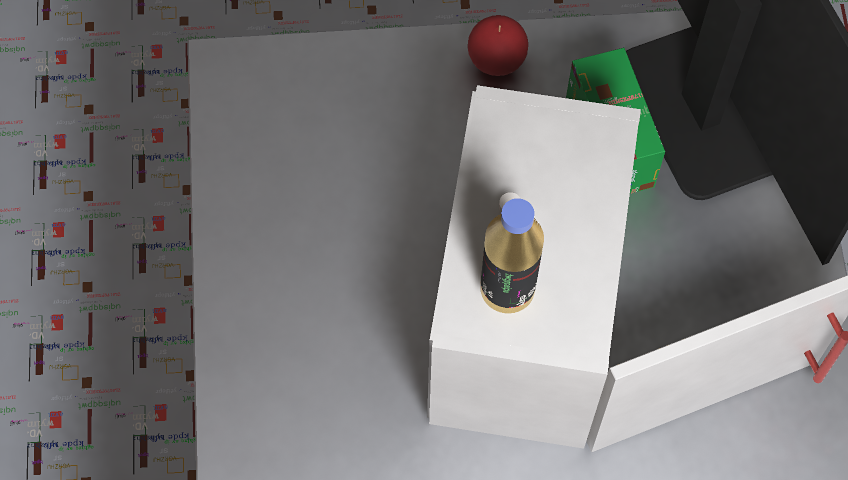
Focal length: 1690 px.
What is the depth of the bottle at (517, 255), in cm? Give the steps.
True span ≈ 5.3 cm
Endpoints: (484, 252), (540, 258)
Apparent span = √((540 − 484)² + (258 − 252)²) = 56 px
Depth = focal length × true span / apparent span = 1690 × 5.3 / 56 = 159.9 cm
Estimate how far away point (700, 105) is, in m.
2.020
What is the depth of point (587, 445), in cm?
189.6
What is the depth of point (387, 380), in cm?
192.5
